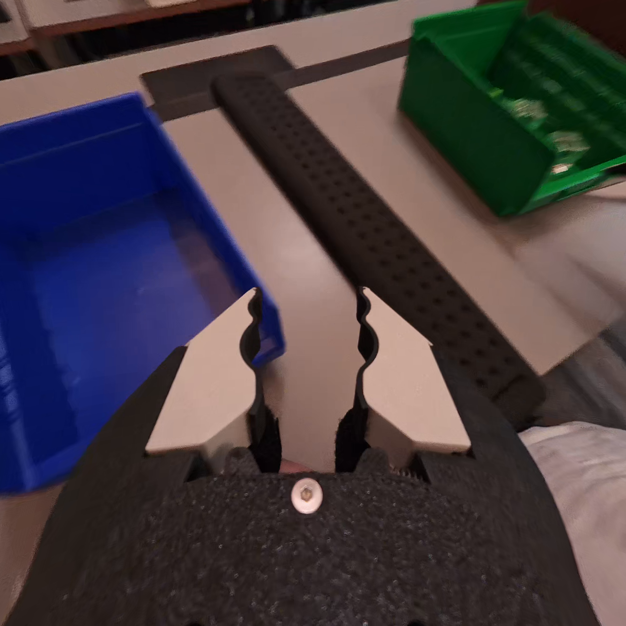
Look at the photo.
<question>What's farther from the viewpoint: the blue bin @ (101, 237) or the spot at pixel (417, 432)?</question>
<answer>the blue bin @ (101, 237)</answer>
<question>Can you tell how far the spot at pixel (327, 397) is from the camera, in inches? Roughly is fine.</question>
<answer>10 inches</answer>
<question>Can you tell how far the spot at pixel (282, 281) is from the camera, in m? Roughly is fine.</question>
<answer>0.31 metres</answer>
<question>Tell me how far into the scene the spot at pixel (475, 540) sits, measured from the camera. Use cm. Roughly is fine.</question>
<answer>4 centimetres</answer>
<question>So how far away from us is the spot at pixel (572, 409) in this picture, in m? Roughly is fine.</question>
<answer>1.29 metres</answer>
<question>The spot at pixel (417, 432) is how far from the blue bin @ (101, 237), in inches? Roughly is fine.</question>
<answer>15 inches</answer>
